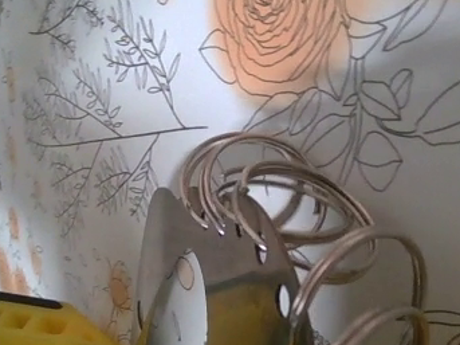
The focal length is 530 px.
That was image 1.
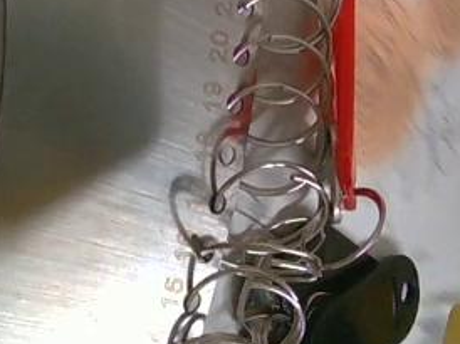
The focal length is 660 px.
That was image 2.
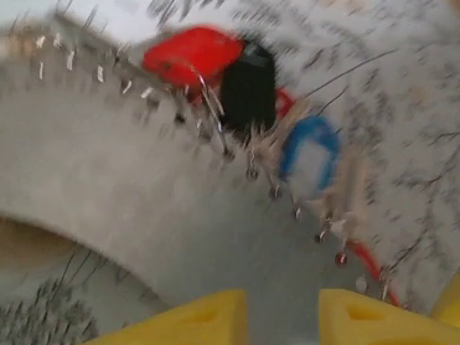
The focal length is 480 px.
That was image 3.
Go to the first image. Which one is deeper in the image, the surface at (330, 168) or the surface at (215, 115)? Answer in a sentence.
As for the surface at (215, 115) and the surface at (330, 168), the farther away is the surface at (215, 115).
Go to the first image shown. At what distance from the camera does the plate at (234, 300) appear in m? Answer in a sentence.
The plate at (234, 300) has a depth from the camera of 0.101 m.
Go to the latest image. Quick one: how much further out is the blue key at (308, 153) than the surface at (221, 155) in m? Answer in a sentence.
How much farther the blue key at (308, 153) is than the surface at (221, 155) from the camera: 0.029 m.
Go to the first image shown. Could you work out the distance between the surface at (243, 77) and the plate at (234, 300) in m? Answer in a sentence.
The real-world distance between the surface at (243, 77) and the plate at (234, 300) is approximately 0.047 m.
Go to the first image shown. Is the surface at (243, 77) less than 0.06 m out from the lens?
No.
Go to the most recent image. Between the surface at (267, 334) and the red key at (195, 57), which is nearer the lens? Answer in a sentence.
Checking the red key at (195, 57) against the surface at (267, 334), the one with less depth is the surface at (267, 334).
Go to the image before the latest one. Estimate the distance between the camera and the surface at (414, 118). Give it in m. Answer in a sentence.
The z-distance from the camera to the surface at (414, 118) is 0.176 m.
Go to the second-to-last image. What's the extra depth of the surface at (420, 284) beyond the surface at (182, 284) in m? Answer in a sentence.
Compared with the surface at (182, 284), the surface at (420, 284) is farther from the lens by 0.056 m.
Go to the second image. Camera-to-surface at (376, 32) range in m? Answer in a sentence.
From the lens, the surface at (376, 32) is about 0.162 m away.
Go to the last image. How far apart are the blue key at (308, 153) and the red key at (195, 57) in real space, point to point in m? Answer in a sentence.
The estimated distance from the red key at (195, 57) to the blue key at (308, 153) is 0.058 m.
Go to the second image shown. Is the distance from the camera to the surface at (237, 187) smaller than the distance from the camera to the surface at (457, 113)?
Yes.
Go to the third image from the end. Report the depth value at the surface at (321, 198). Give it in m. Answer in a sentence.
The surface at (321, 198) lies at roughly 0.097 m from the camera.
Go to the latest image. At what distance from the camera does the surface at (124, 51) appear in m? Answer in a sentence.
From where the picture was taken, the surface at (124, 51) is about 0.178 m away.
